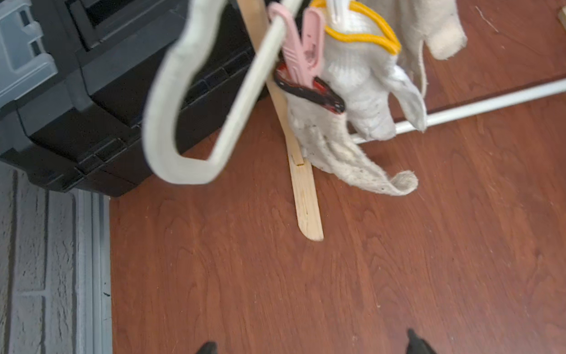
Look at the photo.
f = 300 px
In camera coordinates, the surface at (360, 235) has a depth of sixteen inches.
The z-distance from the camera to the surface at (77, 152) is fifteen inches.
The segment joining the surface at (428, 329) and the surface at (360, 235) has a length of five inches.
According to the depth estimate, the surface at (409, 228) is fifteen inches from the camera.
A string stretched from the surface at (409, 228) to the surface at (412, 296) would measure three inches.
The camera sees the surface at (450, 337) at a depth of thirteen inches.
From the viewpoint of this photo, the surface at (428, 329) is fourteen inches away.
